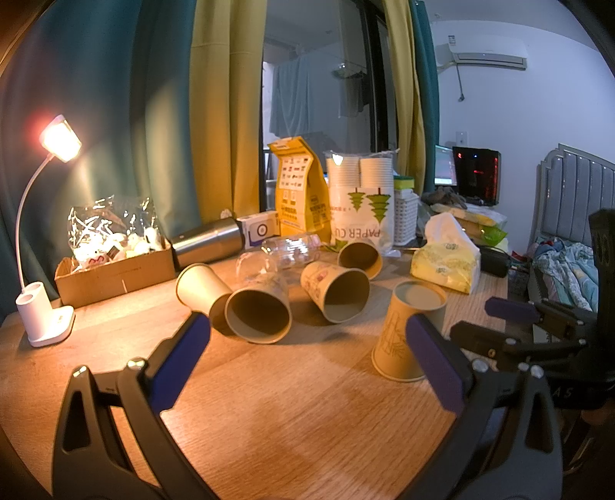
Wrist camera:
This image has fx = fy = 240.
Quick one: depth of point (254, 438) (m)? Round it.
0.14 metres from the camera.
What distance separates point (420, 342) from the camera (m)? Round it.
The depth is 0.09 metres.
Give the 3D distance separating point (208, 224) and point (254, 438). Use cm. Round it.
The distance is about 45 centimetres.
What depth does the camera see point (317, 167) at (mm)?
505 millimetres from the camera.
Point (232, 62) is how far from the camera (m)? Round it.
Somewhere near 0.39 metres.
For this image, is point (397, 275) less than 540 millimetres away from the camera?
Yes.
